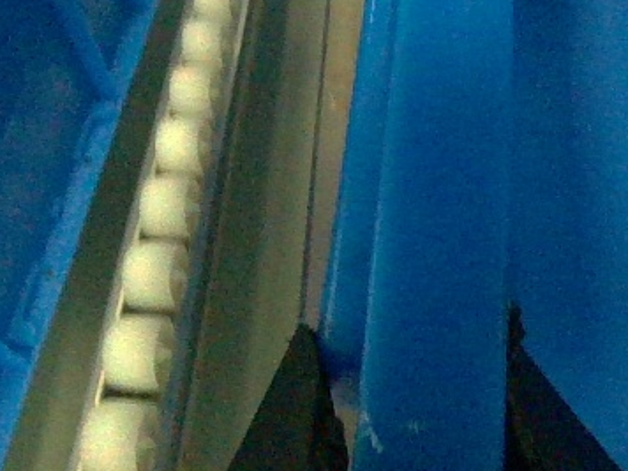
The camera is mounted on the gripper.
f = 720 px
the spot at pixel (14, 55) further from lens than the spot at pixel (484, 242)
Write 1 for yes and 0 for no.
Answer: 1
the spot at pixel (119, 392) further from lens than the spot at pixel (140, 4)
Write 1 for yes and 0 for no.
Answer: 0
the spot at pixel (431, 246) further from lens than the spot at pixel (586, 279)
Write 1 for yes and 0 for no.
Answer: 0
